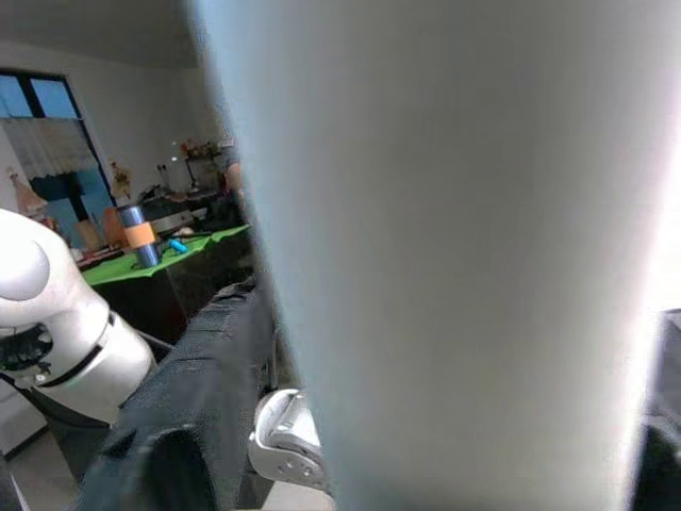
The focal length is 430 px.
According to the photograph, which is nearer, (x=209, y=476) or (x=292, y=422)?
(x=209, y=476)

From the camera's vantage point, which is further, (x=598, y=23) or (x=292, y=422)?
(x=292, y=422)

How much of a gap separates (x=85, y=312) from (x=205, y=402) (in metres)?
0.23

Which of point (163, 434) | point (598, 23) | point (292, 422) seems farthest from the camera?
point (292, 422)

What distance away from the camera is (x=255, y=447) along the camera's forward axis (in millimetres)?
228

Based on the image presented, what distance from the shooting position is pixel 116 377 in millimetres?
258

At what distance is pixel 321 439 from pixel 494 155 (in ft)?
0.17

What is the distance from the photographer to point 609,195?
43mm

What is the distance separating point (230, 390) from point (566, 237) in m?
0.06

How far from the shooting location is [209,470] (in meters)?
0.06

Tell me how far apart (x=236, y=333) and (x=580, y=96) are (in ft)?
0.21

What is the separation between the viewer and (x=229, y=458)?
2.70 inches

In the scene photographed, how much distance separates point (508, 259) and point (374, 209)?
15 mm

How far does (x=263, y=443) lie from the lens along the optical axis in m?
0.23

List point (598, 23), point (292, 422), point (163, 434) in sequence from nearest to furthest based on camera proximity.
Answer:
point (598, 23)
point (163, 434)
point (292, 422)

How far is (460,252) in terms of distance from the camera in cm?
4.4

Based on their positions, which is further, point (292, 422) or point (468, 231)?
point (292, 422)

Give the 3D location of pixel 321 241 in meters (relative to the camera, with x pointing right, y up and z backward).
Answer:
(-0.002, 0.001, -0.049)

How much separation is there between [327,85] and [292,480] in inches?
9.17

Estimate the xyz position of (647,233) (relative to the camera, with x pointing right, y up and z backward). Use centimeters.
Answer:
(3.3, 0.1, -4.6)

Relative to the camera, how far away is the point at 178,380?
0.218 feet

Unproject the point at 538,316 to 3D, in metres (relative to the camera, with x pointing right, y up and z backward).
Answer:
(0.022, -0.008, -0.047)

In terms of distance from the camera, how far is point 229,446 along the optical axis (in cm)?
6.9
